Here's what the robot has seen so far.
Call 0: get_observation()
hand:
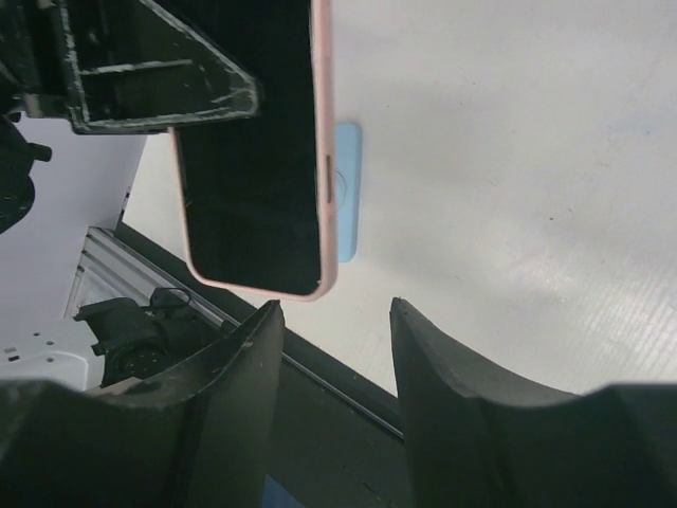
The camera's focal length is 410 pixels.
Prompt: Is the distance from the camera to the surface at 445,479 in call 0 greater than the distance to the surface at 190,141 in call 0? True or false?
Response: False.

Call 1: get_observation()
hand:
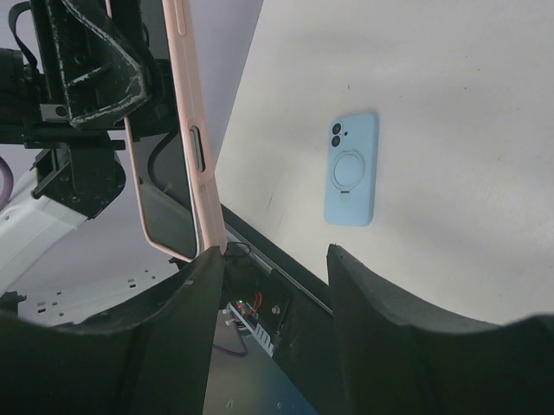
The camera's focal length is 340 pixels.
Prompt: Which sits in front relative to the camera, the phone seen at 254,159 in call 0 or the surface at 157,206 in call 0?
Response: The phone seen at 254,159 in call 0.

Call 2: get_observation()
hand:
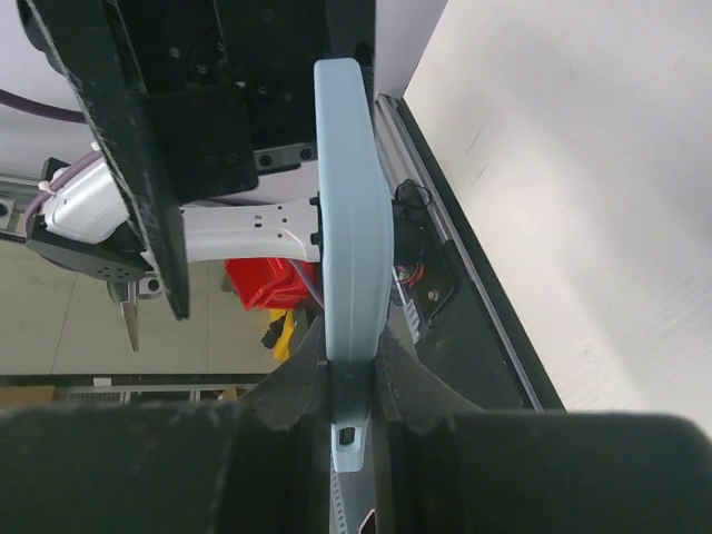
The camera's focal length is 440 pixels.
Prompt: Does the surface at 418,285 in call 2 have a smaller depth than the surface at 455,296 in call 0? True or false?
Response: False.

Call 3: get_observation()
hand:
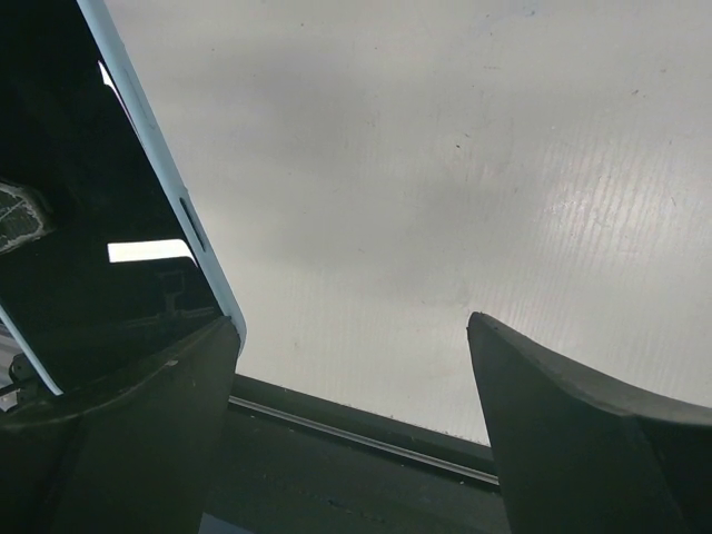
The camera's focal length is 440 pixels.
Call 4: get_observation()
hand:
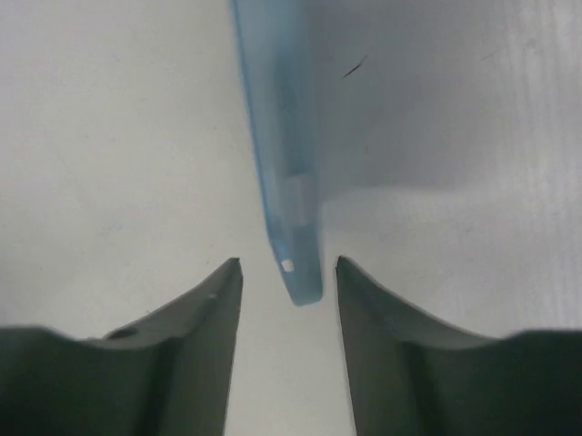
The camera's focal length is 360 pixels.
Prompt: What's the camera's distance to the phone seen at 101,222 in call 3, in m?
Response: 0.126 metres.

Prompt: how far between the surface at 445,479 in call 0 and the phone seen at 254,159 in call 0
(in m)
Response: 0.143 metres.

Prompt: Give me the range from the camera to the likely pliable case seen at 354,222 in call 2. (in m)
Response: 0.078 metres.

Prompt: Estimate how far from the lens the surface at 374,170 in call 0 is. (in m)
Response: 0.435 metres.

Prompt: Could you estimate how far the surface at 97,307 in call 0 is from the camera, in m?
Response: 0.441 metres.

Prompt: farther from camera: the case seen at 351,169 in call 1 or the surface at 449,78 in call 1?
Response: The case seen at 351,169 in call 1.

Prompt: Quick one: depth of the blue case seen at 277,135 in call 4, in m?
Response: 0.171 metres.

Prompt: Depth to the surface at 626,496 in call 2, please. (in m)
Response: 0.030 metres.

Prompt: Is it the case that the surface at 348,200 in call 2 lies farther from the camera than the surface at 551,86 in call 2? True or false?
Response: False.

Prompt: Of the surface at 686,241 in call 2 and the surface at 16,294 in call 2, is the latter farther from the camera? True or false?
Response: True.

